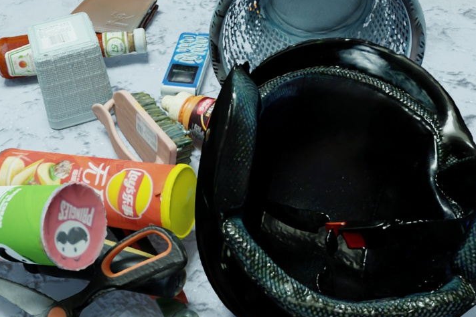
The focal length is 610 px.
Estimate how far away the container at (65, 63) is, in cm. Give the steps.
Opposite edges: (57, 18), (85, 123)
Physical size ≈ 13.6 cm
Apparent size = √((85 - 57)² + (123 - 18)²) = 109 px
Depth = focal length · physical size / apparent size = 610 · 13.6 / 109 = 76.1 cm
